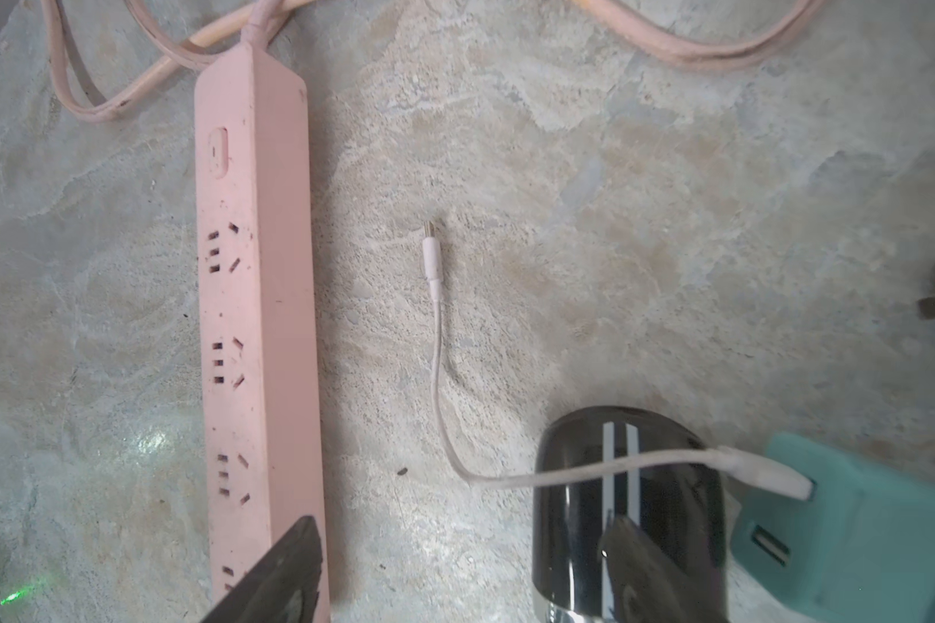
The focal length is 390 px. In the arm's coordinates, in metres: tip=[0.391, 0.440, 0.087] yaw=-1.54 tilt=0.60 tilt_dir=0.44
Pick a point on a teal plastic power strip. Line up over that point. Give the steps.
Teal plastic power strip: pixel (873, 556)
Where the gripper would land: (503, 462)
Error right in the image ≈ 0.101 m
Error up in the image ≈ -0.006 m
Image right, in the arm's axes = (cos(yaw), sin(yaw)) = (cos(-1.54), sin(-1.54)) = (0.031, -1.000)
Image up, in the arm's axes = (-sin(yaw), cos(yaw)) = (1.000, 0.031)
Move = error right × image right + error up × image up = 0.101 × (0.031, -1.000) + (-0.006) × (1.000, 0.031) = (-0.003, -0.101) m
Target = tip + move = (0.391, 0.440) + (-0.003, -0.101) = (0.388, 0.339) m
Length of the move = √((-0.003)² + (-0.101)²) = 0.101 m
Lined up before the move (within 0.02 m)? 0.101 ≥ 0.02, so no
